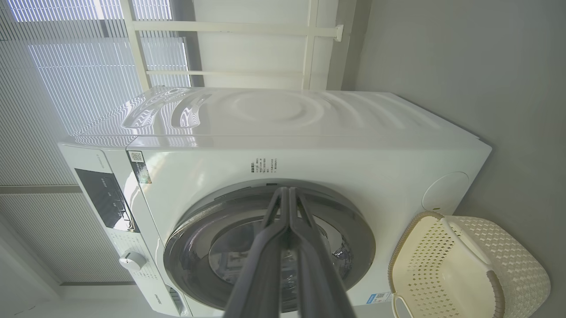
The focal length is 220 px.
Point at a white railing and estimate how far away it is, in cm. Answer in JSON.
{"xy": [309, 31], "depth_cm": 110.4}
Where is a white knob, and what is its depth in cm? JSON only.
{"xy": [132, 259], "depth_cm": 50.1}
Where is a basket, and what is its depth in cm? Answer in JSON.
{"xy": [466, 274], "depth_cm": 51.1}
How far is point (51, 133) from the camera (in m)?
1.35
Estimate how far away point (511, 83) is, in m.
0.40
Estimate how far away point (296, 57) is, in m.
1.21
